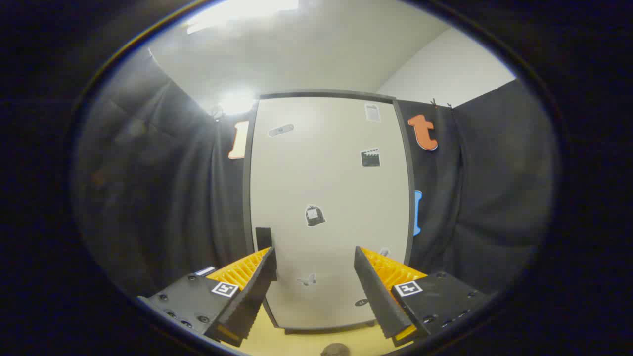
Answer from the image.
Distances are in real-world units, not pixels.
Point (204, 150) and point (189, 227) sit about 565 millimetres from each other.
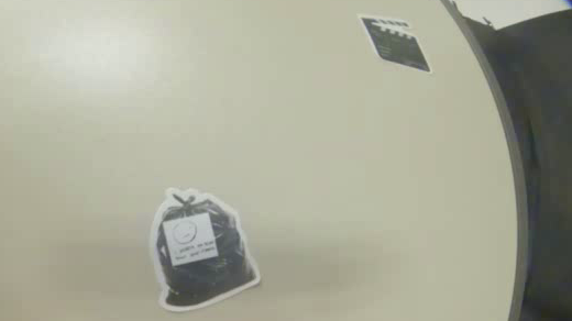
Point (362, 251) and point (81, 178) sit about 121 millimetres from each other.
